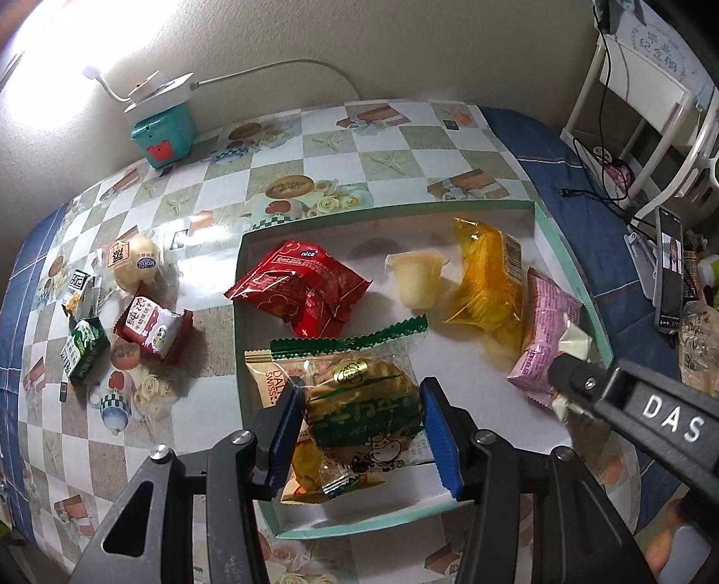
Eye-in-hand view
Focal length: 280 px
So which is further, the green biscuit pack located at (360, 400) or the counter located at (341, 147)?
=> The counter is the farther one.
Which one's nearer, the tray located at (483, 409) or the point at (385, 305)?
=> The tray located at (483, 409).
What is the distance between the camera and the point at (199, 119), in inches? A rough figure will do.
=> 14 in, roughly.
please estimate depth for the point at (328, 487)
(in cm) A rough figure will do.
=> 12 cm from the camera.
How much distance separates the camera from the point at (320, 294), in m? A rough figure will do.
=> Around 0.19 m.
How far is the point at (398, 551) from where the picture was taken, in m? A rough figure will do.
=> That's 0.14 m.
